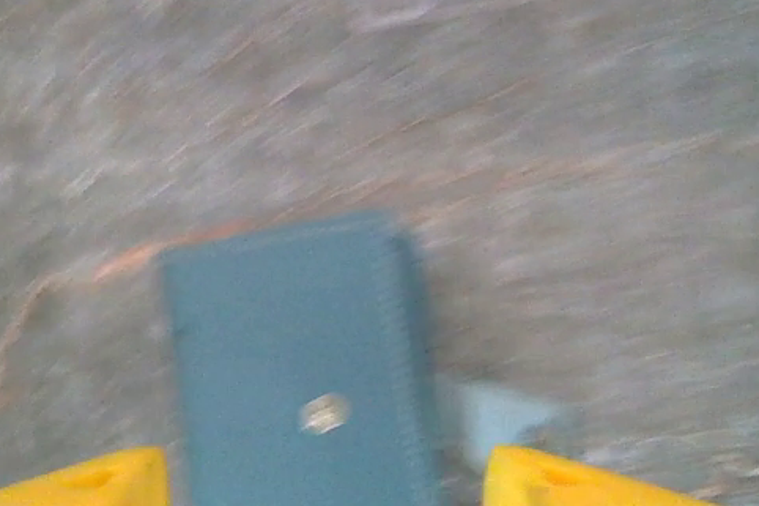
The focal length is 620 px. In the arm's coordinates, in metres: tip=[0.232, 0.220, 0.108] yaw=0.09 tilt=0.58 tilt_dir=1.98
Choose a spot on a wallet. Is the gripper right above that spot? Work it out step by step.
Wallet: at (303, 322)
Spot straight below the gripper: (381, 398)
Error right in the picture ≈ -0.021 m
Error up in the picture ≈ 0.020 m
Picture right, in the arm's axes = (cos(yaw), sin(yaw)) = (cos(0.09), sin(0.09)) = (0.996, 0.090)
Picture up, in the arm's axes = (-sin(yaw), cos(yaw)) = (-0.090, 0.996)
Move = error right × picture right + error up × picture up = -0.021 × (0.996, 0.090) + 0.020 × (-0.090, 0.996) = (-0.023, 0.018) m
Target = tip + move = (0.232, 0.220) + (-0.023, 0.018) = (0.209, 0.238) m
Distance to move = √((-0.023)² + 0.018²) = 0.029 m
Lined up (within 0.02 m)? 0.029 ≥ 0.02, so no
